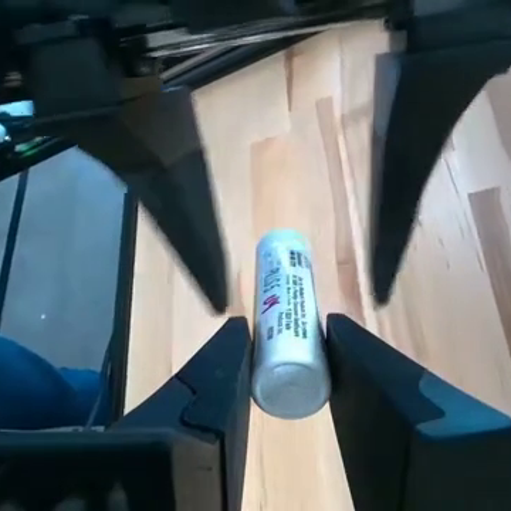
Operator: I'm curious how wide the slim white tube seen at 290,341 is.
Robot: 1.4 cm
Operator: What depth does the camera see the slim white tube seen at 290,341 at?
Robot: 9.4 cm
